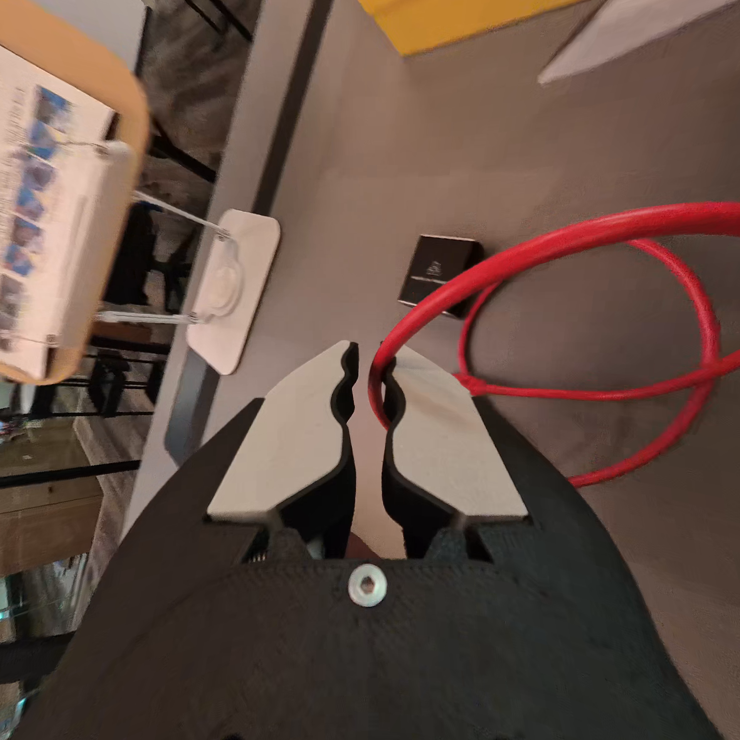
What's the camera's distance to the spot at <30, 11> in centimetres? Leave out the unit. 25.6
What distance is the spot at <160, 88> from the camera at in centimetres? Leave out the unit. 287.1
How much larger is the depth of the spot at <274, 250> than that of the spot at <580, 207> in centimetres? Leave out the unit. 19.2
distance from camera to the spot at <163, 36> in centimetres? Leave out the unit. 293.6
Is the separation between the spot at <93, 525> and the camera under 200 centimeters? no
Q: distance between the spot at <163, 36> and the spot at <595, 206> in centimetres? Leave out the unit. 459.5
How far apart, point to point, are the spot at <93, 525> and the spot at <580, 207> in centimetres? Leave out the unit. 382.5
